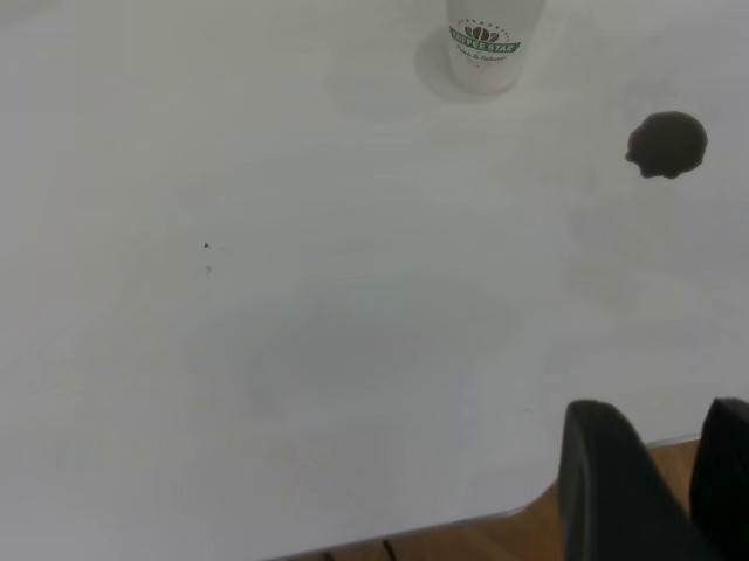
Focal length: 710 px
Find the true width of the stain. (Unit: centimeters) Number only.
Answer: 6.1
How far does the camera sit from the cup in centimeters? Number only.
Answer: 54.6
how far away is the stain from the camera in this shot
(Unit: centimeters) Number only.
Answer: 57.1
